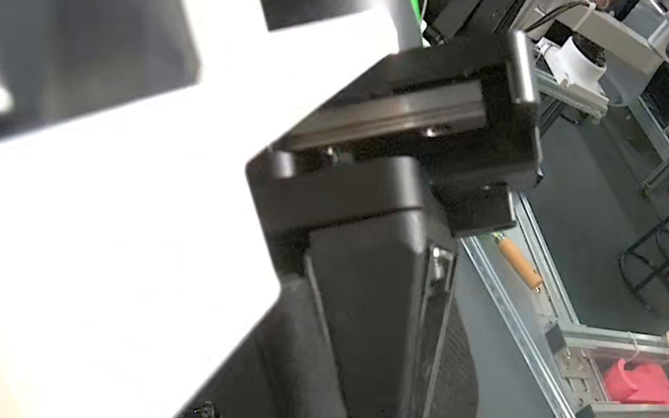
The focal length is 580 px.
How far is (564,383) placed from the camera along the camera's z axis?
0.699 meters

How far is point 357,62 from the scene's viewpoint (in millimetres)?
107

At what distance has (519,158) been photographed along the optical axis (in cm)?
11.0

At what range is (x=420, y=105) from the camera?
109 mm

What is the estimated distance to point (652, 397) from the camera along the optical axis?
0.757 meters

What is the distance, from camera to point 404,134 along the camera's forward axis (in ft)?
0.368

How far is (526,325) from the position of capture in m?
0.741

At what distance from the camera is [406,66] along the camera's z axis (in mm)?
113

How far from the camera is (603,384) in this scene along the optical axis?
73.7 cm
